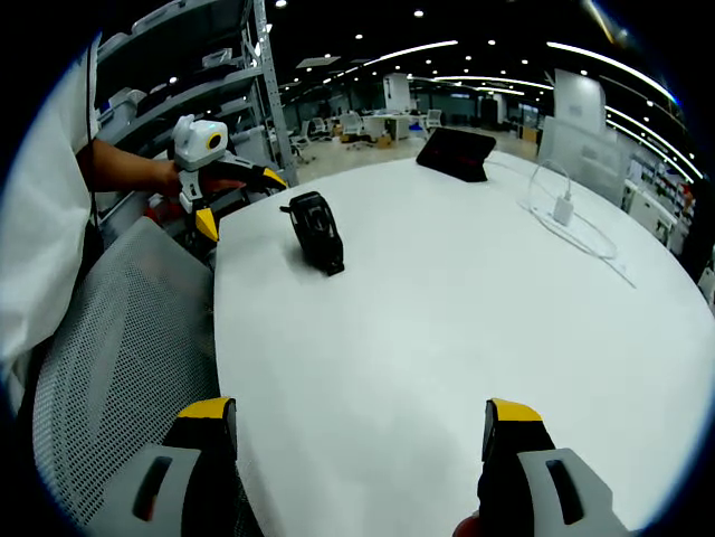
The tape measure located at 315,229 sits 27 centimetres from the camera.
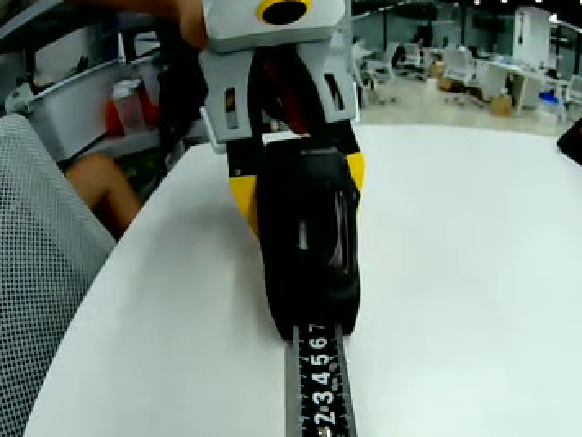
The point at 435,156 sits 37 centimetres from the camera.
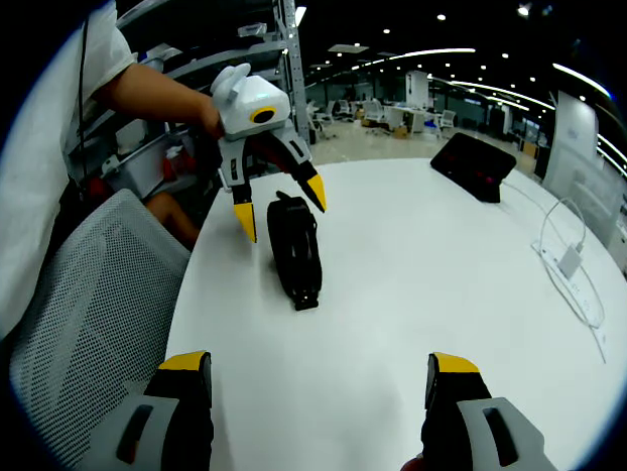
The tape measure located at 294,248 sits 20 centimetres from the camera.
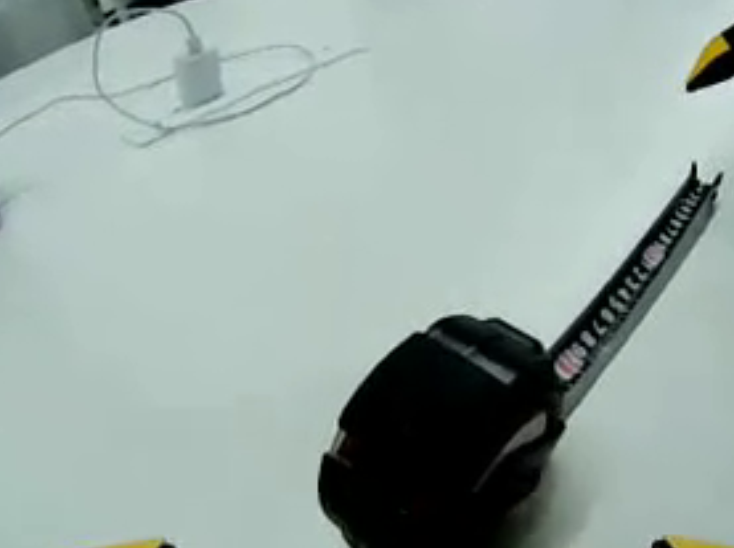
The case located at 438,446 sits 14 centimetres from the camera.
